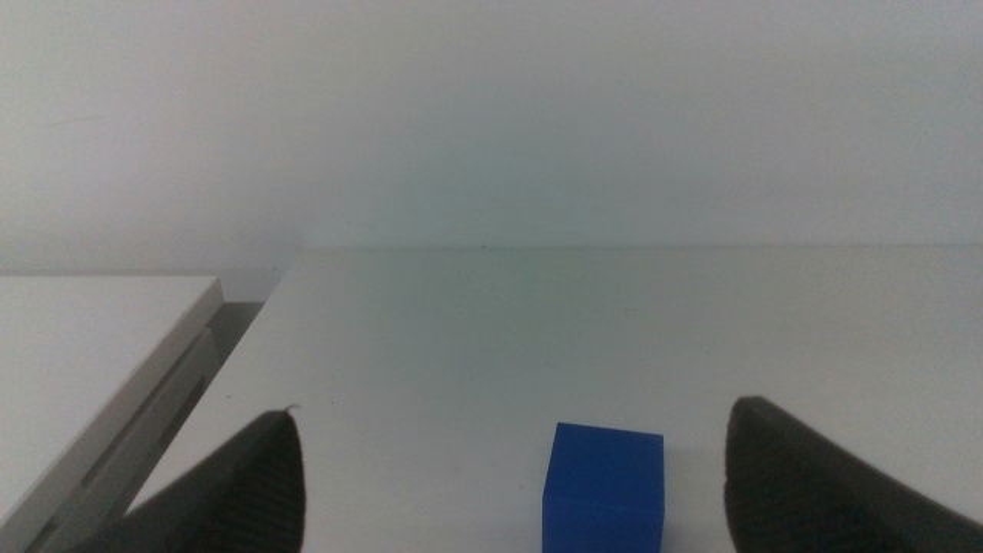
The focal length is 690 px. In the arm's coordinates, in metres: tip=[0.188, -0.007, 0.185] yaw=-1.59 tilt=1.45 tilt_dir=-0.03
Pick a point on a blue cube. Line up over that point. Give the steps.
Blue cube: pixel (605, 484)
Where the gripper would land: below the image
Gap right in the image ≈ 0.048 m
Gap up in the image ≈ 0.128 m
Image right, in the arm's axes = (cos(yaw), sin(yaw)) = (cos(-1.59), sin(-1.59)) = (-0.019, -1.000)
Image up, in the arm's axes = (-sin(yaw), cos(yaw)) = (1.000, -0.019)
Move = gap right × image right + gap up × image up = 0.048 × (-0.019, -1.000) + 0.128 × (1.000, -0.019) = (0.127, -0.050) m
Target = tip + move = (0.188, -0.007) + (0.127, -0.050) = (0.315, -0.057) m
Length of the move = √(0.127² + (-0.050)²) = 0.136 m
Lined up before the move (within 0.02 m)? 0.136 ≥ 0.02, so no
